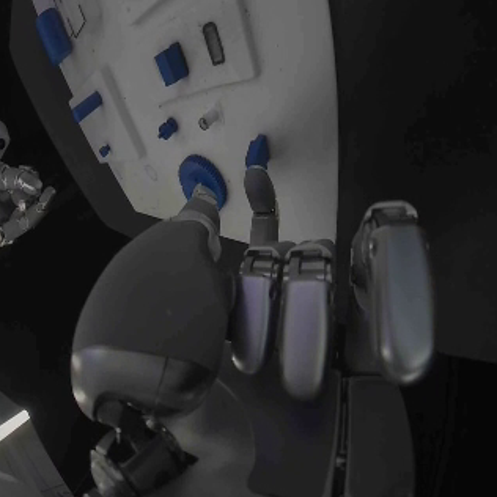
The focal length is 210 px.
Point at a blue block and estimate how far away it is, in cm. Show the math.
Position in the image: (173, 66)
Opposite edges: (166, 50), (178, 79)
Span in pixels = sqrt((178 - 166)^2 + (79 - 50)^2) = 31 px
Actual span: about 2.0 cm
Distance from the camera = focal length * actual span / span in pixels = 210 * 2.0 / 31 = 13.5 cm
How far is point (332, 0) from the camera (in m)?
0.088
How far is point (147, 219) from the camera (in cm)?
42.5
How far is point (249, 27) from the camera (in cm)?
11.7
